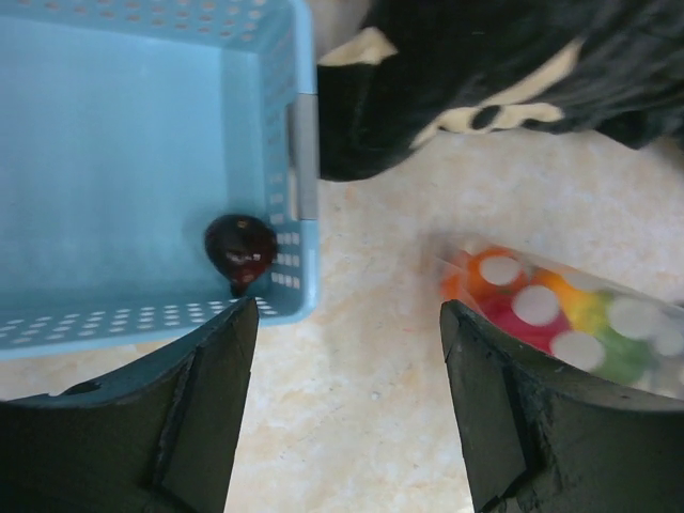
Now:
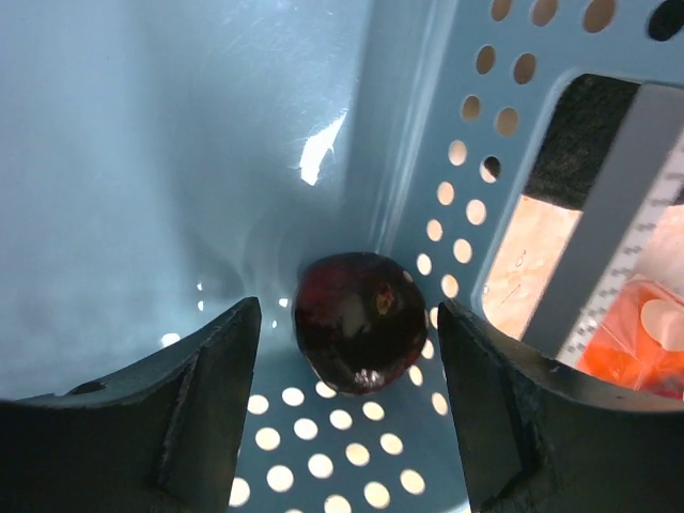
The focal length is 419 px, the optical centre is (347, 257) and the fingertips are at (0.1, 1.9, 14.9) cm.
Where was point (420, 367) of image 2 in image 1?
[281, 272]
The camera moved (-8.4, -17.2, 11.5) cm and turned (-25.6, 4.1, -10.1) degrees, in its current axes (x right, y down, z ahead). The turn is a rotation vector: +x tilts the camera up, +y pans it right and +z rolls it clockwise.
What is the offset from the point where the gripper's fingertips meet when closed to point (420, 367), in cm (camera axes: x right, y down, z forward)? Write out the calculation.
In image 1: (281, 272)
Lens distortion: small
With the camera's turn undone = (281, 272) rotated by (25.6, -4.1, 10.1) degrees = (258, 57)
Shift in y = 57 - 367 = -310 px
Pixels from centre = 57 - 257 = -200 px
Depth = (focal length × move down - pixels from centre × move ahead) / shift = (419 × (-17.2) - (-200) × 11.5) / (-310) = (-7206.8 - (-2300)) / (-310) = -4906.8 / (-310) = 15.8 cm
Right of the camera = (x - centre x) × depth / focal length = (420 - 347) × 15.8 / 419 = 2.8 cm
Down from the camera = (y - centre y) × depth / focal length = (367 - 257) × 15.8 / 419 = 4.1 cm
Offset = (right, down, depth) - fingertips = (2.8, 4.1, 15.8) - (0.1, 1.9, 14.9) = (2.7, 2.2, 0.9) cm
If I closed now, would that point be between the fingertips? no
